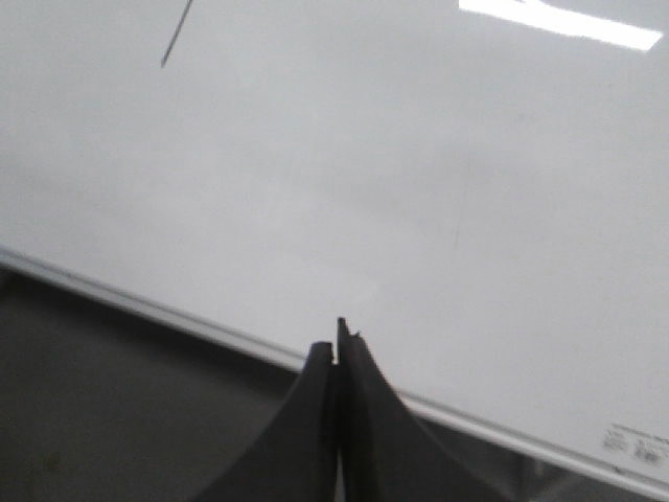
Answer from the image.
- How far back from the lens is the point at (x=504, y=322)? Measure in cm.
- Around 41.5 cm.
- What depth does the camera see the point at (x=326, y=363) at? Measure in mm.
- Around 100 mm.
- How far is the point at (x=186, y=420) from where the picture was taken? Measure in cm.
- Around 116.2 cm.
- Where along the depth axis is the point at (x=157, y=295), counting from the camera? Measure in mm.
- Around 506 mm.
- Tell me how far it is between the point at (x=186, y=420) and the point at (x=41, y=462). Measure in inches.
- Around 12.1 in.
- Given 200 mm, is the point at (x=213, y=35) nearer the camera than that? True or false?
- False.
